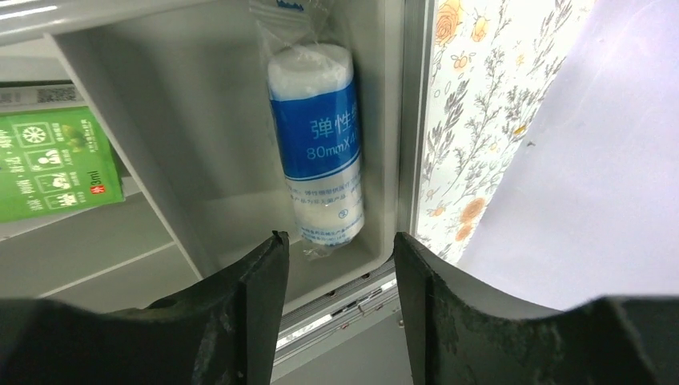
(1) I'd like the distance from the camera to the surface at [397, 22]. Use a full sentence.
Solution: The range from the camera to the surface at [397, 22] is 104 millimeters.
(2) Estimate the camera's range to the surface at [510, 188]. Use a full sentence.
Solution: The surface at [510, 188] has a depth from the camera of 442 millimeters.
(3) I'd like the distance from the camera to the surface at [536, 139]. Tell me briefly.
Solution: The scene depth at the surface at [536, 139] is 403 millimeters.
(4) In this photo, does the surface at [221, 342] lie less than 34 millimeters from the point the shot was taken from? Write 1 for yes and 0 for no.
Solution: 0
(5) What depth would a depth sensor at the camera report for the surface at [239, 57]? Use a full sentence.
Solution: Looking through the camera, the surface at [239, 57] is about 120 millimeters away.
